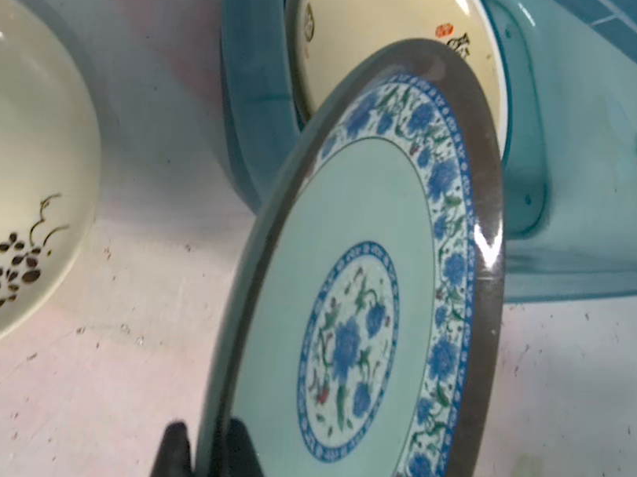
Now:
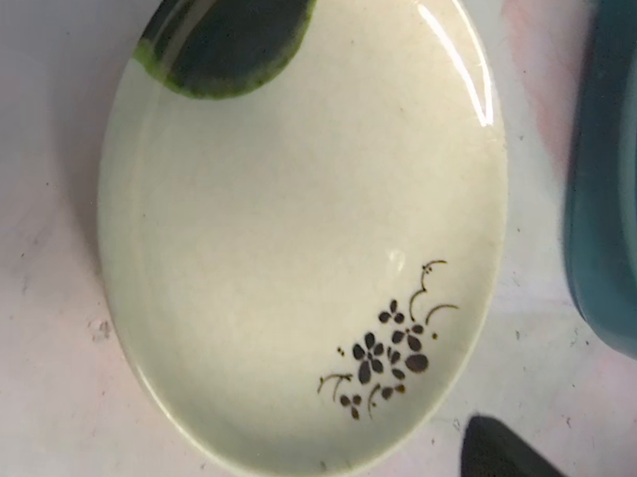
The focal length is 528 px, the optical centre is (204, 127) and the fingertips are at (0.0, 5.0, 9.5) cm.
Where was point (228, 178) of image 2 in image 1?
out of view
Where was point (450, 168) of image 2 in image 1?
[48, 120]
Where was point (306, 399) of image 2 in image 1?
out of view
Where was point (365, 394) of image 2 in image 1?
out of view
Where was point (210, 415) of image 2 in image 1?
out of view
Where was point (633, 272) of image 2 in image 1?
[242, 160]
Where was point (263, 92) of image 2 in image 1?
out of view
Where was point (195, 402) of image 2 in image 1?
out of view
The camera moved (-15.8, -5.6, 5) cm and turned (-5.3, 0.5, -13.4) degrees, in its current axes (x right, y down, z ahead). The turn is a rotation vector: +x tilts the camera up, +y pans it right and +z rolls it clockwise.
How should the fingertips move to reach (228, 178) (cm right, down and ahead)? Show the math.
In image 1: out of view, so can't triangulate
Depth ≈ 15.3 cm
Right of the camera = (x - centre x) × depth / focal length = (228 - 204) × 15.3 / 528 = 0.7 cm
Down from the camera = (y - centre y) × depth / focal length = (178 - 127) × 15.3 / 528 = 1.5 cm
From the fingertips = (right, down, depth) - fingertips = (0.7, 1.5, 15.3) - (0.0, 5.0, 9.5) = (0.7, -3.5, 5.8) cm
Between the fingers? no
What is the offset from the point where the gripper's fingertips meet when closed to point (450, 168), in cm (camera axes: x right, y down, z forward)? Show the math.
In image 1: (48, 120)
Lens distortion: small
Without the rotation = (48, 120) rotated by (5.3, -0.5, 13.4) degrees = (53, 34)
Shift in x = 53 - 450 = -397 px
Pixels from centre = 53 - 204 = -151 px
Depth = (focal length × move right - pixels from centre × move ahead) / shift = (528 × (-15.8) - (-151) × 5) / (-397) = (-8342.4 - (-755)) / (-397) = -7587.4 / (-397) = 19.1 cm
Right of the camera = (x - centre x) × depth / focal length = (450 - 204) × 19.1 / 528 = 8.9 cm
Down from the camera = (y - centre y) × depth / focal length = (168 - 127) × 19.1 / 528 = 1.5 cm
From the fingertips = (right, down, depth) - fingertips = (8.9, 1.5, 19.1) - (0.0, 5.0, 9.5) = (8.9, -3.5, 9.6) cm
Between the fingers? no
